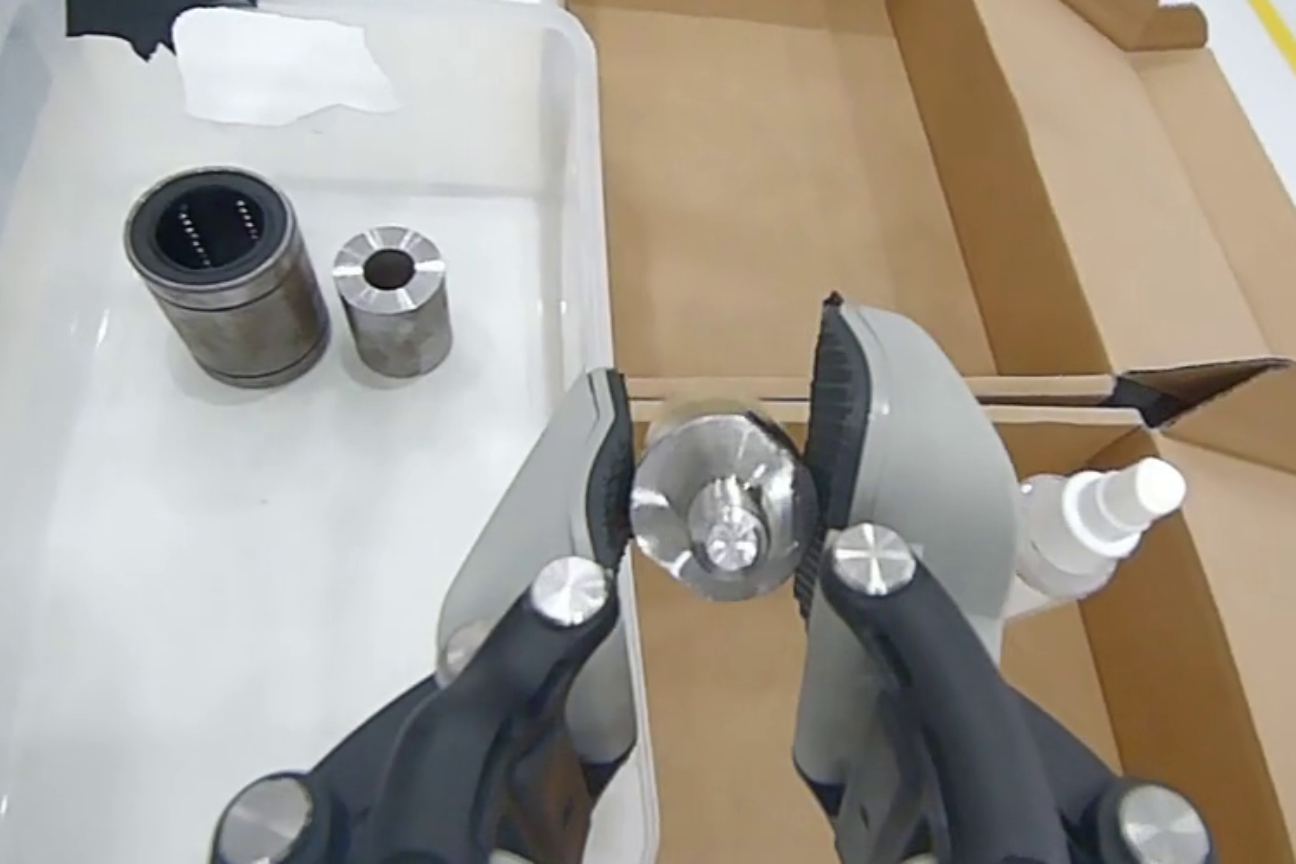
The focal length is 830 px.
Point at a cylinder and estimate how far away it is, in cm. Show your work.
Position in the image: (268, 310)
Endpoints: (173, 176), (298, 373)
Apparent span = √((298 - 173)² + (373 - 176)²) = 233 px
Real span ≈ 8.2 cm
Distance from the camera = focal length × real span / apparent span = 830 × 8.2 / 233 = 29.2 cm
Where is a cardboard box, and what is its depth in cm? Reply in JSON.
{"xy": [959, 120], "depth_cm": 44.8}
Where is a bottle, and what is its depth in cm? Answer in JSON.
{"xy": [1082, 524], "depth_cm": 24.1}
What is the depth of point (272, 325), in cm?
29.3
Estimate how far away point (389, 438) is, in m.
0.326
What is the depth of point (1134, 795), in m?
0.072
